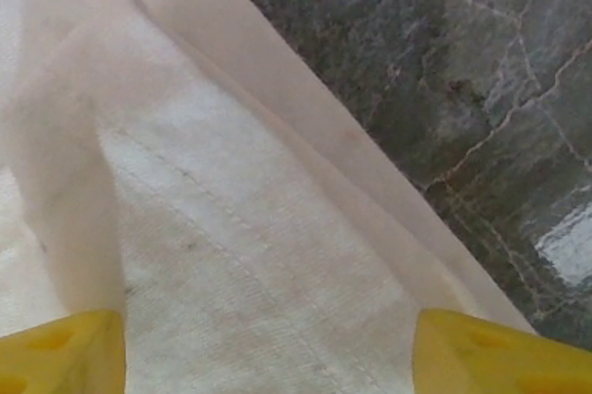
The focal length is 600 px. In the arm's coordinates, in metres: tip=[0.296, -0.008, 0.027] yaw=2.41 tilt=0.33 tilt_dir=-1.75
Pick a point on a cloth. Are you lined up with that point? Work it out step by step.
Cloth: at (37, 117)
Where the gripper would land: (279, 306)
Offset right in the picture ≈ -0.044 m
Offset up in the picture ≈ 0.032 m
Picture right, in the arm's axes = (cos(yaw), sin(yaw)) = (cos(2.41), sin(2.41)) = (-0.744, 0.668)
Picture up, in the arm's axes = (-sin(yaw), cos(yaw)) = (-0.668, -0.744)
Move = offset right · picture right + offset up · picture up = -0.044 · (-0.744, 0.668) + 0.032 · (-0.668, -0.744) = (0.011, -0.053) m
Target = tip + move = (0.296, -0.008) + (0.011, -0.053) = (0.307, -0.061) m
Length of the move = √(0.011² + (-0.053)²) = 0.054 m
Lined up (within 0.02 m)? 0.054 ≥ 0.02, so no
